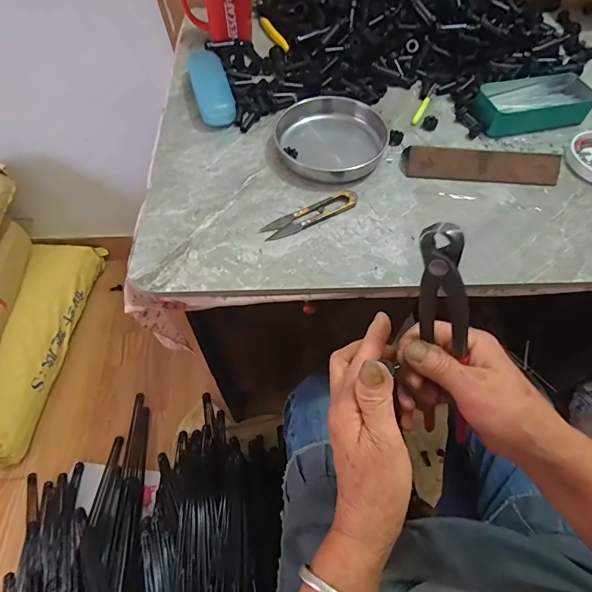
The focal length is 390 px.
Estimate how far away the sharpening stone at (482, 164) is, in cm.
47.5
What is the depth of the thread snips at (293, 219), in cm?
44.1
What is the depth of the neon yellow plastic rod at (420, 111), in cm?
54.5
